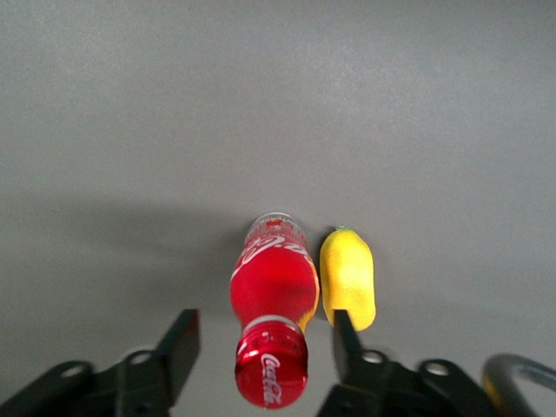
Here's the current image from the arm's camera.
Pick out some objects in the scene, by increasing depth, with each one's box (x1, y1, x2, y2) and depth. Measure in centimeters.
- red coca-cola bottle: [230, 213, 319, 408], 16.3 cm
- yellow mango: [320, 228, 376, 331], 25.1 cm

